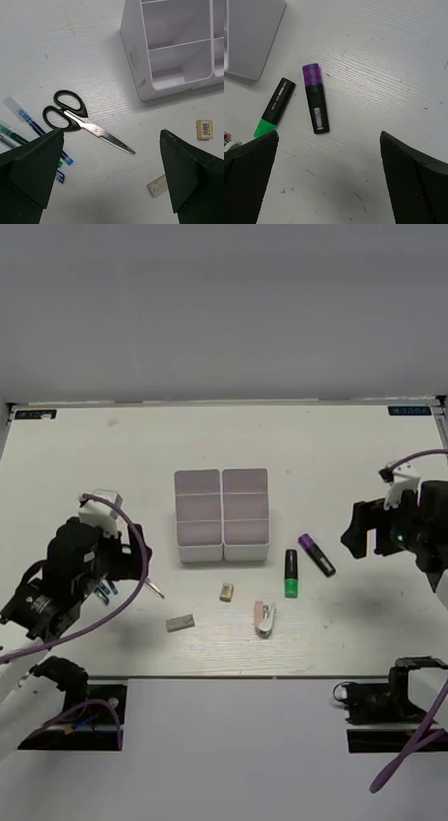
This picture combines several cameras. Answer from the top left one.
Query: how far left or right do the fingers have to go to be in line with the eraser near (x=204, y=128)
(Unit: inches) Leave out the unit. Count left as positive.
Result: -6.0
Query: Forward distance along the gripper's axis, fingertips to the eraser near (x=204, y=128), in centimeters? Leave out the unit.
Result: 9.5
